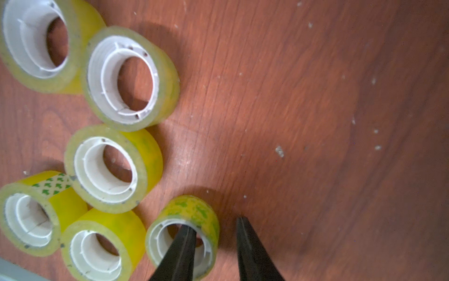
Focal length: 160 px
Operator: can u tell if the roll at x=47, y=202 is left or right of gripper
Robot: left
Operator: How much should the hand move up or down, in its own frame, to line up with the roll at x=47, y=202, in cm? Leave out the unit. Use signs: + is up.
Robot: 1.7
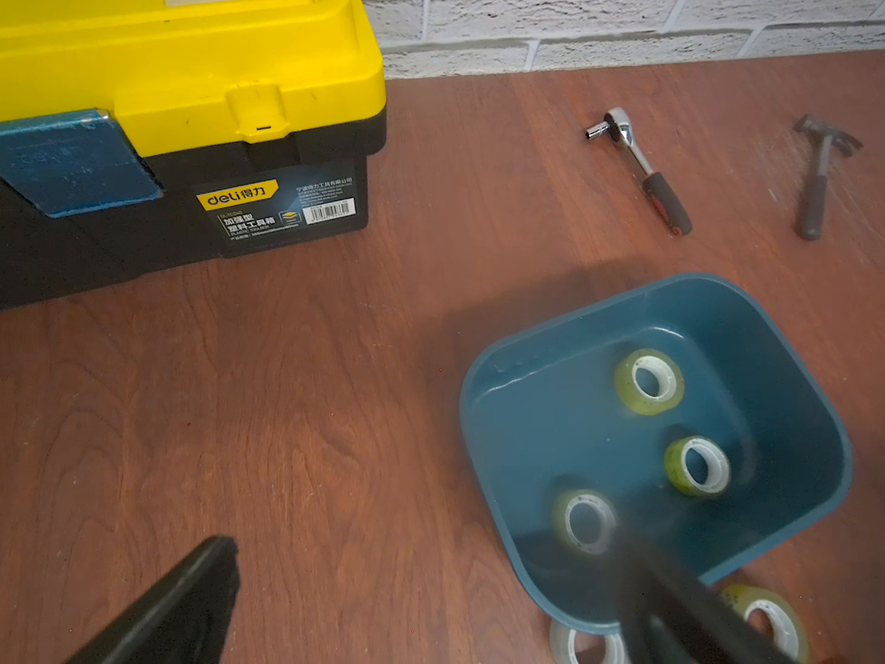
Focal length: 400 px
Operator: can u tell if the toolbox at x=130, y=113 is left or right of gripper
Robot: left
Operator: How much should the hand move up or down, in its own frame, to line up with the toolbox at x=130, y=113, in cm? Leave out the unit. Use signs: + is up.
Robot: 8.4
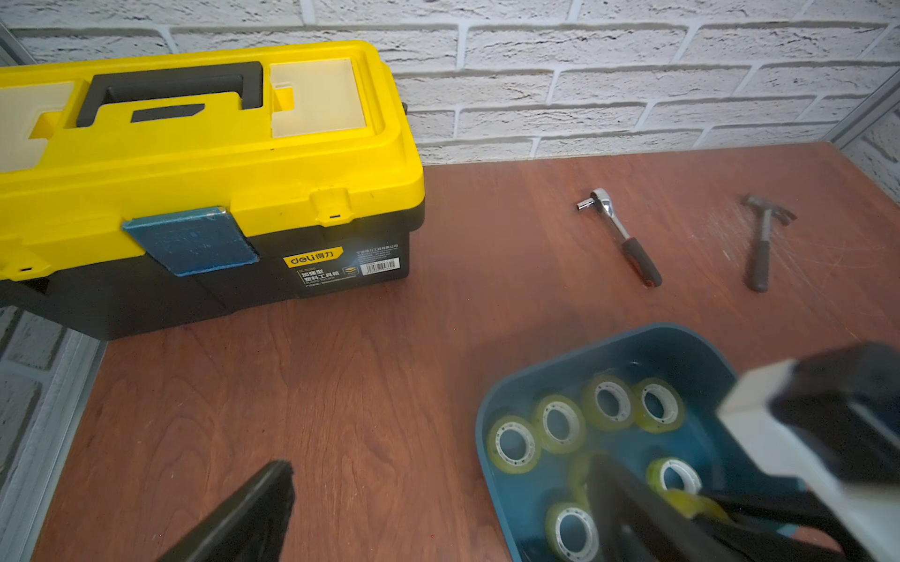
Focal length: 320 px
Operator: can u tell if the toolbox at x=211, y=184 is left or right of gripper
Robot: left
Operator: How much should the hand move up or down, in its own frame, to line up with the toolbox at x=211, y=184, in cm? Leave out the unit. Use signs: + is up.
Robot: 5.0
